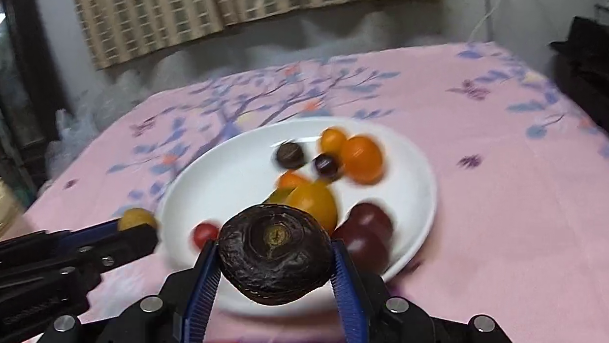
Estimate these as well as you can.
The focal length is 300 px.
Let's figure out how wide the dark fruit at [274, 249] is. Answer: 4.1 centimeters wide.
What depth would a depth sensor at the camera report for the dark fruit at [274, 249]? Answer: Approximately 10.9 centimeters.
